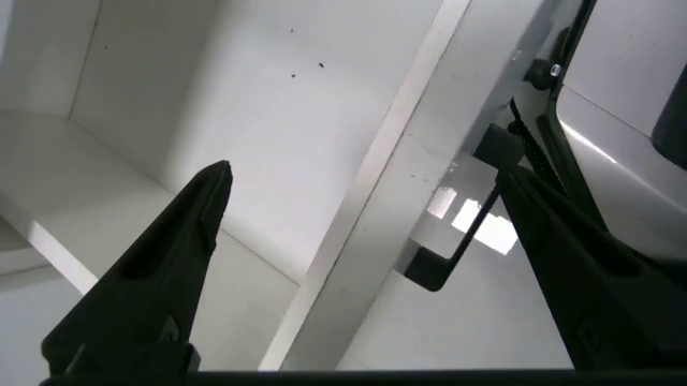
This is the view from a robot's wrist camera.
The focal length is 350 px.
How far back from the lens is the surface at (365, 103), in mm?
301 millimeters
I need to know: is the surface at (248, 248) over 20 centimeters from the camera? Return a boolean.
True
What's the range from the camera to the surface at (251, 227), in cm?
35.2 centimeters
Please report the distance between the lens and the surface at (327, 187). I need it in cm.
32.2 centimeters
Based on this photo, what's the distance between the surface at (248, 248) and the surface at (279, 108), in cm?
14.1 centimeters
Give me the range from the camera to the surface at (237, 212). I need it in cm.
35.5 centimeters
